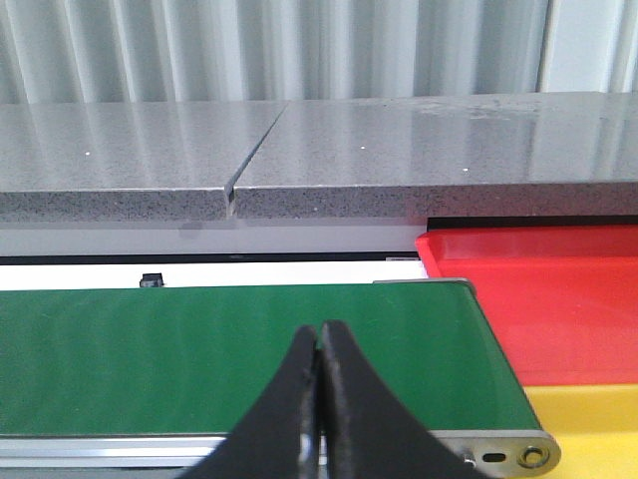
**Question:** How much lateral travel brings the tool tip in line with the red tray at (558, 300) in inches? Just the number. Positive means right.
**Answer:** 8.9

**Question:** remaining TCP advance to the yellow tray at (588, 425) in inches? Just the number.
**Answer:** 5.9

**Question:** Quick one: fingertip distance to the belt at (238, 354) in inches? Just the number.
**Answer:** 7.8

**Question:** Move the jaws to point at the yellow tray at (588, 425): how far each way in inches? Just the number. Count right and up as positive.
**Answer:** [6.8, -6.2]

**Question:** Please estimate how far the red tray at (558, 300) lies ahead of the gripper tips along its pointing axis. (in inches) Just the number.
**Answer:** 12.0

